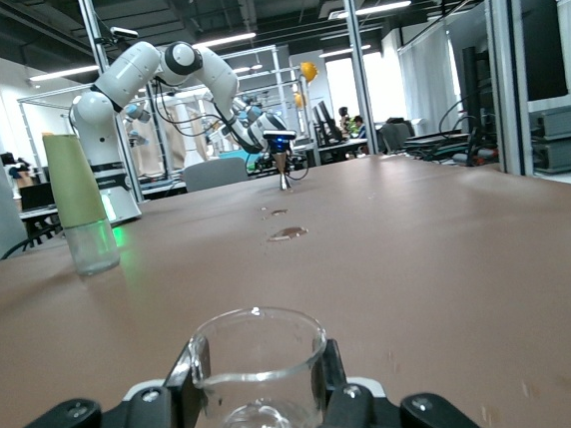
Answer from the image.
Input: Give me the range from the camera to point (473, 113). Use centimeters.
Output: 120
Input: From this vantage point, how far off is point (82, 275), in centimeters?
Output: 65
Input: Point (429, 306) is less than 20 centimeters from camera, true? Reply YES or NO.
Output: NO
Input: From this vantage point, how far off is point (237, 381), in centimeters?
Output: 13
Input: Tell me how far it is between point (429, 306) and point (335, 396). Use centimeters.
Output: 23
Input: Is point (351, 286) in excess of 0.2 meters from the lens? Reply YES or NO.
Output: YES
